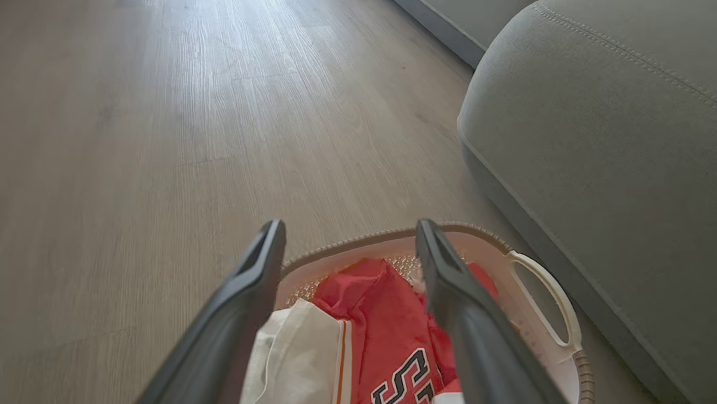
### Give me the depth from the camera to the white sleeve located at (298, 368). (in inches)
around 11.3 in

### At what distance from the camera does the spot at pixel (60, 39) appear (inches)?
around 38.6 in

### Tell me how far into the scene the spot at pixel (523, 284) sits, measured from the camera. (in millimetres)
around 360 mm

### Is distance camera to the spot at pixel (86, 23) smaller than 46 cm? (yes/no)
no

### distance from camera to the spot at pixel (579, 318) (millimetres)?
around 485 mm

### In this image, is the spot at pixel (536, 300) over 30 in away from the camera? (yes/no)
no

